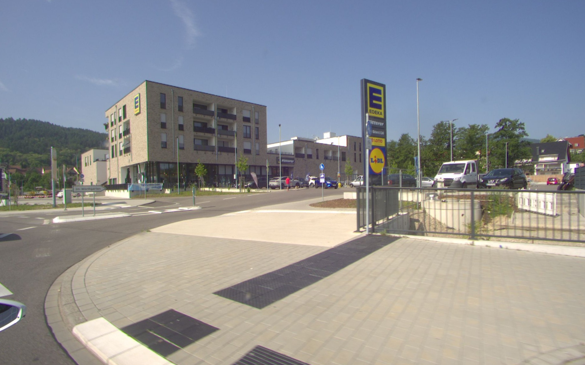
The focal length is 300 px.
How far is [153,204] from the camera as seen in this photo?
100 feet

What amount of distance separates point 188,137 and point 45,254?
46796mm

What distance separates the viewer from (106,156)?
7680cm

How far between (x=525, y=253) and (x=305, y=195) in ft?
76.4

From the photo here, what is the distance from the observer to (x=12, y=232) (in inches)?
471

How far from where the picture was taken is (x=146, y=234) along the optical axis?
9.92m

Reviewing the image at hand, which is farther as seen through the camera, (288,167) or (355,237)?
(288,167)

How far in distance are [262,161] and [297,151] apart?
43.5 ft

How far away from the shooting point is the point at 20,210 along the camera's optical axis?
26583mm

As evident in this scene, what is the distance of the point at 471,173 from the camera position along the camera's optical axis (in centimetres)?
2161

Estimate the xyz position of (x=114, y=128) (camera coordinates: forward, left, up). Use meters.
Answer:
(61.49, 36.35, 10.52)

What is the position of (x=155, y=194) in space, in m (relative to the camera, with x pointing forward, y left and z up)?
(43.79, 19.90, -1.68)

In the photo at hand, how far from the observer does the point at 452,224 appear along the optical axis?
14583 millimetres

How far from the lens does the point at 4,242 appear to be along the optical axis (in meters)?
9.35

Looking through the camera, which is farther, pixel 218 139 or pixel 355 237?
pixel 218 139

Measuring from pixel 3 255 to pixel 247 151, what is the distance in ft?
176

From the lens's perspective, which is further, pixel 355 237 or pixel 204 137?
pixel 204 137

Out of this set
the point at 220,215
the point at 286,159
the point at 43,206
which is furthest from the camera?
the point at 286,159

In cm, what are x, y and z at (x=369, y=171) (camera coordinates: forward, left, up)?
(2192, -561, 76)

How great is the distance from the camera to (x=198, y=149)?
5288cm

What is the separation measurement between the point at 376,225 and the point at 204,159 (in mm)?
47684

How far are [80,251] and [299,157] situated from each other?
63.7 metres

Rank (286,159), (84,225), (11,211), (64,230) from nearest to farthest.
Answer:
(64,230)
(84,225)
(11,211)
(286,159)
